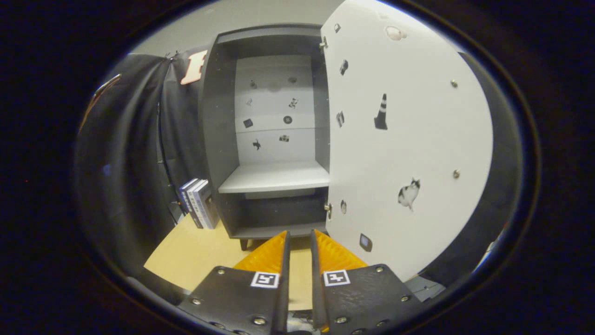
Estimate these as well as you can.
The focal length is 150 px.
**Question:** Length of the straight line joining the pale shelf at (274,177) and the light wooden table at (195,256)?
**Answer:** 0.537 m.

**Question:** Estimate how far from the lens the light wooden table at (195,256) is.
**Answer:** 0.438 m.

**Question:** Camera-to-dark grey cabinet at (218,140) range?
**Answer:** 0.431 m.

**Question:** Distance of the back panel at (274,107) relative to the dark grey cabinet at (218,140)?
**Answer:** 0.313 m.

